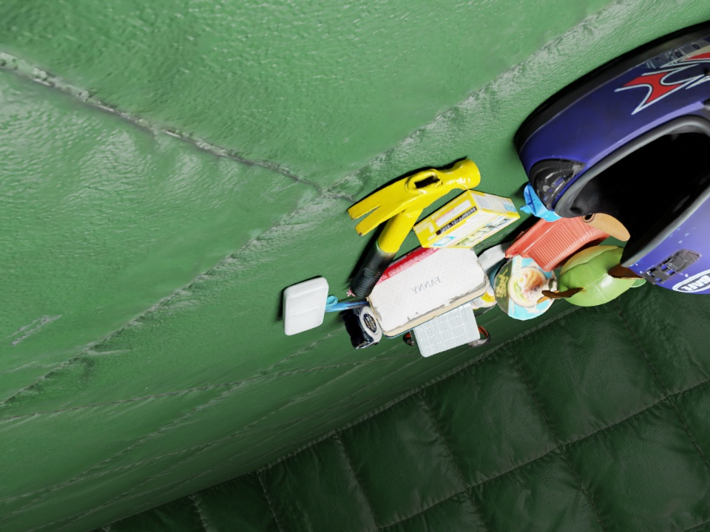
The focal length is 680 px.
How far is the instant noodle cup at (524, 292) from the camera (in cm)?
119.3
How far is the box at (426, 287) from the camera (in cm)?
96.9
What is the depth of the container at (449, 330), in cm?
124.1
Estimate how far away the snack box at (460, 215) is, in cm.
85.1
